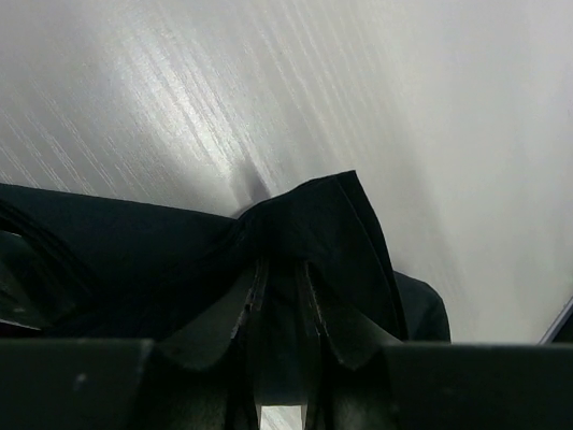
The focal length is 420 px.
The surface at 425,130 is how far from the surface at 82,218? roughly 14.7 cm
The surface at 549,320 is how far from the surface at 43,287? roughly 32.4 cm
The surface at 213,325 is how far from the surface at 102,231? roughly 4.8 cm
